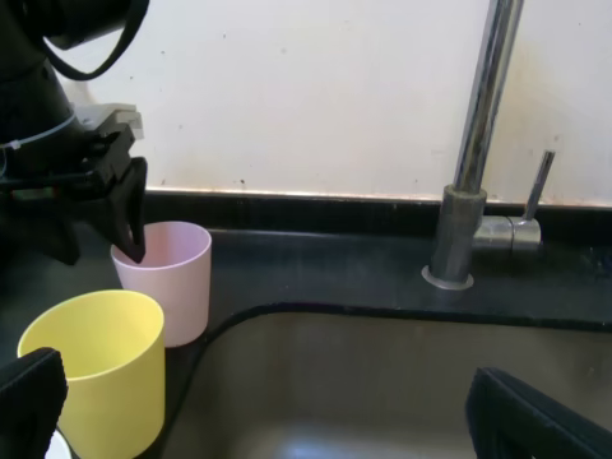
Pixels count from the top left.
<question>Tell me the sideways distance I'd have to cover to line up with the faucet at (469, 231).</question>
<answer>177 mm to the right</answer>
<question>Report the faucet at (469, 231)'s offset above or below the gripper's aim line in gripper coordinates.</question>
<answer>98 mm down</answer>
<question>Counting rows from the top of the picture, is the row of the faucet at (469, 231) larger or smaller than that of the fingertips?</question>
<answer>smaller</answer>
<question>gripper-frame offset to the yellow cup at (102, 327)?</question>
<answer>106 mm to the left, 101 mm down, 133 mm forward</answer>
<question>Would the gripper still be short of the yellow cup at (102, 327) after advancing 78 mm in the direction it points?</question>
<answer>yes</answer>
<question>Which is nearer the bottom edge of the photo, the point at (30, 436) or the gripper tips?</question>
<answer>the point at (30, 436)</answer>
